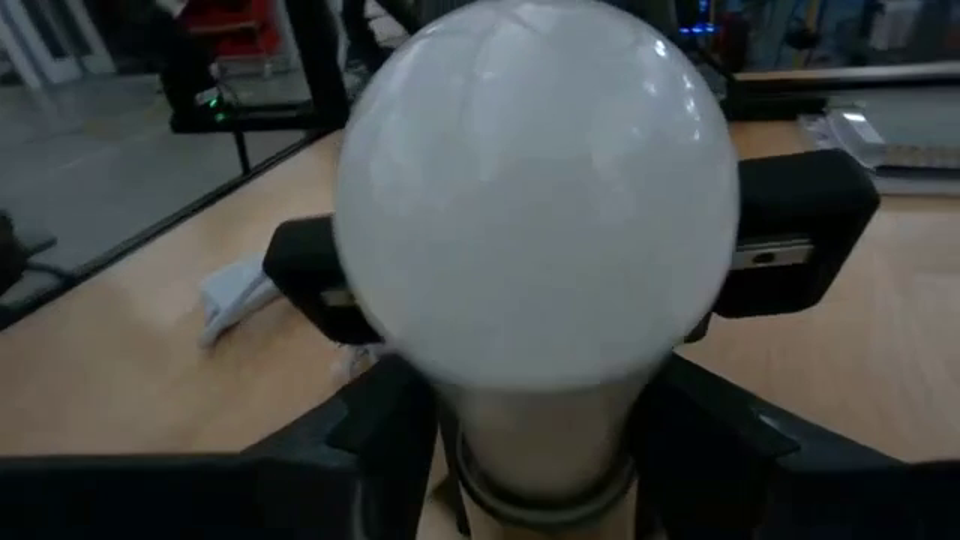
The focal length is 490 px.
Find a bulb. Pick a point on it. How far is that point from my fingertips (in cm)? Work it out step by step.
Where the fingertips would meet: at (531, 357), depth ≈ 10.9 cm
Bulb: at (534, 219), depth ≈ 5.7 cm
Ahead = object depth - fingertip depth = 5.7 - 10.9 = -5.2 cm
Right of the fingertips ≈ -0.5 cm
Down from the fingertips ≈ -2.5 cm
Total distance = √(ahead² + right² + down²) = √((-5.2)² + (-0.5)² + (-2.5)²) = 5.8 cm
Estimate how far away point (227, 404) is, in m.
0.224
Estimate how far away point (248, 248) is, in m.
0.355
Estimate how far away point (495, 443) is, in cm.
7.7
